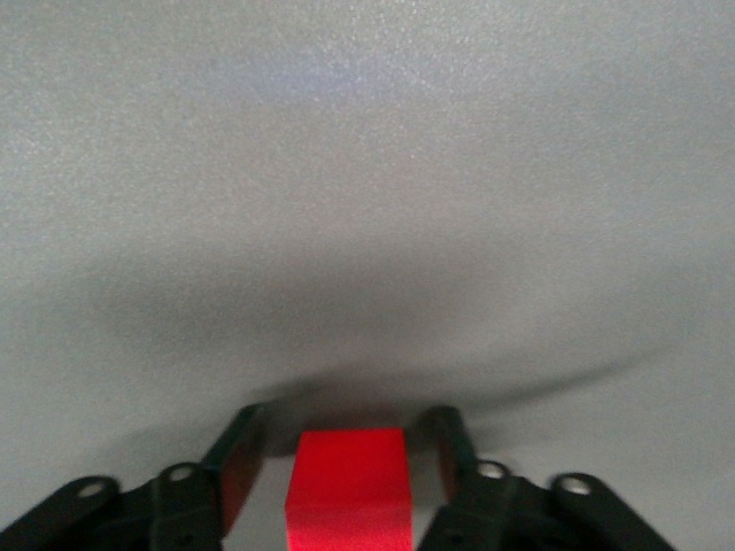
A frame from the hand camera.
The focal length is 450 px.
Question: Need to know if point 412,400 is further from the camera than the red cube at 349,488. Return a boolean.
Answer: True

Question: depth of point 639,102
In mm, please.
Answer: Approximately 125 millimeters.

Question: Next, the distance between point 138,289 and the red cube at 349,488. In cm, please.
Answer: Approximately 8.5 centimeters.

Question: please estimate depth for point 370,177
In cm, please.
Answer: Approximately 12.8 centimeters.

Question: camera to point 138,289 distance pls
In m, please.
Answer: Approximately 0.134 meters.

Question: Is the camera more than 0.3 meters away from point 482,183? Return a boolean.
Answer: False

